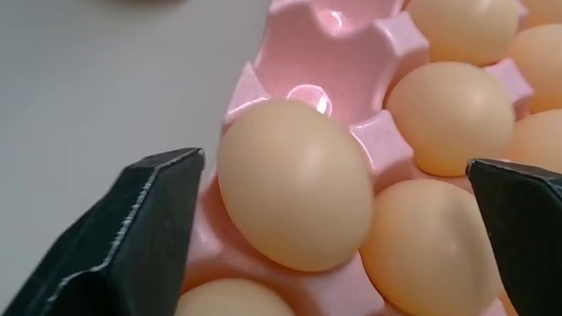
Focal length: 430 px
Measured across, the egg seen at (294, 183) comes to 4 cm.
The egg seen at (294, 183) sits 10 cm from the camera.
